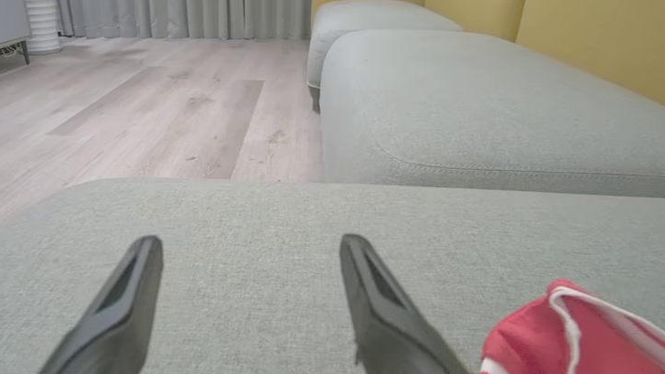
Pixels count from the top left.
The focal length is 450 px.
### How far away does pixel 9,280 sit from the point where this was shot? I need it in centimeters.
roughly 27 cm

### I'm trying to figure out if pixel 6,266 or pixel 622,360 is closer to the camera. Which?
pixel 622,360

### Please give distance of pixel 6,266 from pixel 9,280. I need it in centimeters.
roughly 2 cm

### Ranking pixel 245,77 and pixel 522,302 by distance from the camera, which comes out farther?
pixel 245,77

### Can you tell how far pixel 95,366 is from the camera? I need it in centimeters.
roughly 6 cm

### What's the depth of pixel 424,159 in this frame? I need it in centimeters.
roughly 61 cm

